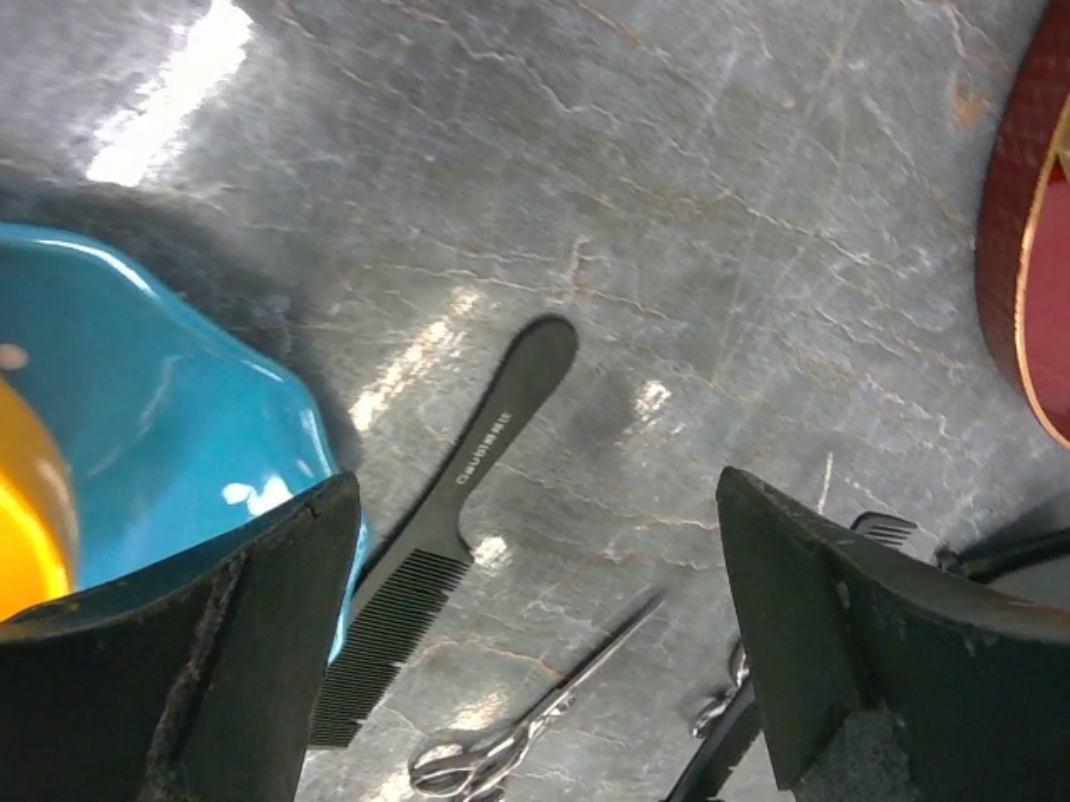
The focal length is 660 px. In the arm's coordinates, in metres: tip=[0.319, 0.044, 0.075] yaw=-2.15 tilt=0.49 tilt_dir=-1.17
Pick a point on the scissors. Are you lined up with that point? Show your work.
Scissors: at (470, 776)
Going straight down, the gripper lands at: (479, 369)
Offset right in the picture ≈ -0.013 m
Offset up in the picture ≈ -0.215 m
Picture right, in the arm's axes = (cos(yaw), sin(yaw)) = (cos(-2.15), sin(-2.15)) = (-0.547, -0.837)
Picture up, in the arm's axes = (-sin(yaw), cos(yaw)) = (0.837, -0.547)
Move = offset right × picture right + offset up × picture up = -0.013 × (-0.547, -0.837) + (-0.215) × (0.837, -0.547) = (-0.173, 0.128) m
New position = tip + move = (0.319, 0.044) + (-0.173, 0.128) = (0.146, 0.172) m
Distance to move = √((-0.173)² + 0.128²) = 0.215 m
Lined up (within 0.02 m)? 0.215 ≥ 0.02, so no
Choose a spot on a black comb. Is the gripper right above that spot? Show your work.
Black comb: at (410, 577)
Going straight down, the gripper lands at: (479, 369)
Offset right in the picture ≈ -0.029 m
Offset up in the picture ≈ -0.078 m
Picture right, in the arm's axes = (cos(yaw), sin(yaw)) = (cos(-2.15), sin(-2.15)) = (-0.547, -0.837)
Picture up, in the arm's axes = (-sin(yaw), cos(yaw)) = (0.837, -0.547)
Move = offset right × picture right + offset up × picture up = -0.029 × (-0.547, -0.837) + (-0.078) × (0.837, -0.547) = (-0.049, 0.067) m
New position = tip + move = (0.319, 0.044) + (-0.049, 0.067) = (0.270, 0.111) m
Distance to move = √((-0.049)² + 0.067²) = 0.083 m
Lined up (within 0.02 m)? 0.083 ≥ 0.02, so no
